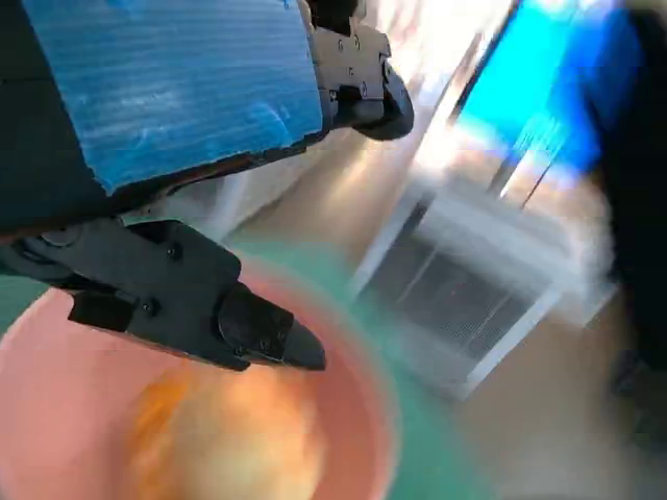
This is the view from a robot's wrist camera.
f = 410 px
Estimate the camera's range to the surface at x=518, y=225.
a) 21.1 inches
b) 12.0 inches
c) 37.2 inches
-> c)
